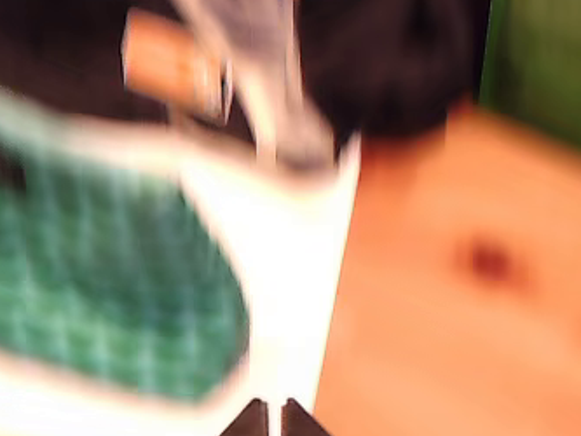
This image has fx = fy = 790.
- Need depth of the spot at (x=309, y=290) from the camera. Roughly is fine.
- The spot at (x=309, y=290) is at a depth of 424 mm.
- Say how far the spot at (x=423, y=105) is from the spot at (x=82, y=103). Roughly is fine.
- A straight line from the spot at (x=423, y=105) to the spot at (x=82, y=103) would be 228 mm long.
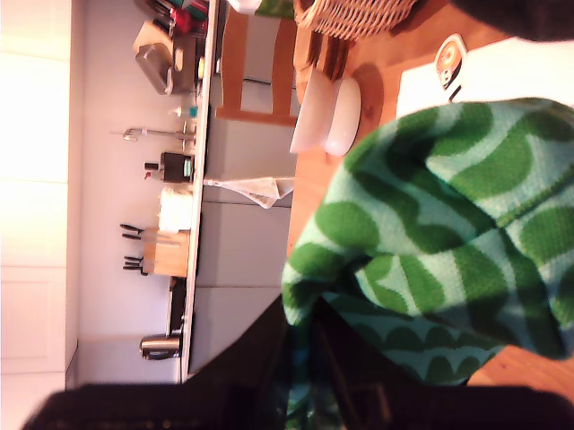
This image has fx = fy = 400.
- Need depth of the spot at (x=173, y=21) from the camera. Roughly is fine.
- The spot at (x=173, y=21) is at a depth of 2002 mm.
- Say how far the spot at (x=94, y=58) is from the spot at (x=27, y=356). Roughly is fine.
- A straight line from the spot at (x=94, y=58) to the spot at (x=27, y=356) would be 1614 mm long.
